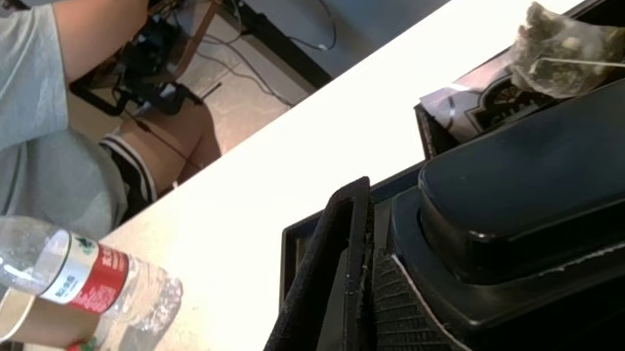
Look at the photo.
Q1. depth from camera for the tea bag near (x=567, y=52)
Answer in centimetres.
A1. Approx. 25.9 cm

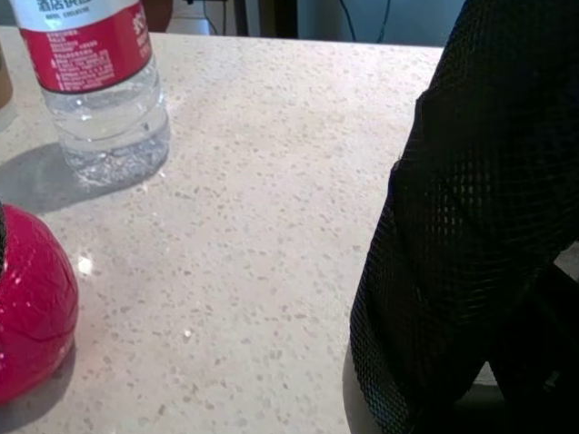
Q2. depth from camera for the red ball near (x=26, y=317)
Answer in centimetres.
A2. Approx. 19.5 cm

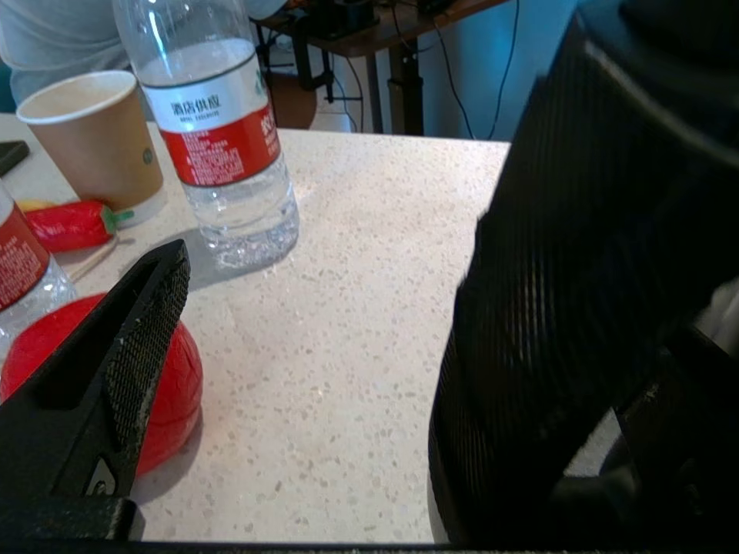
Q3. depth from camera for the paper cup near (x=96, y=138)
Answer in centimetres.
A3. Approx. 31.8 cm

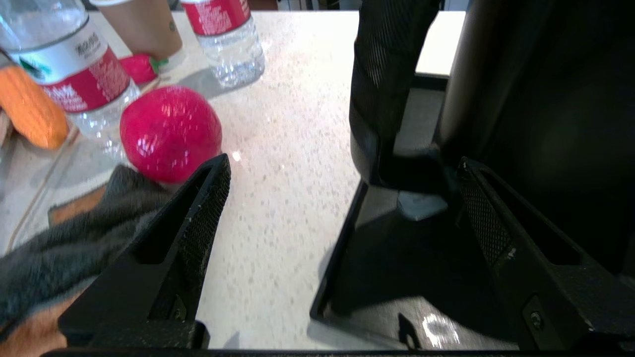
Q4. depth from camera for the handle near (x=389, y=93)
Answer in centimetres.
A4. Approx. 13.2 cm

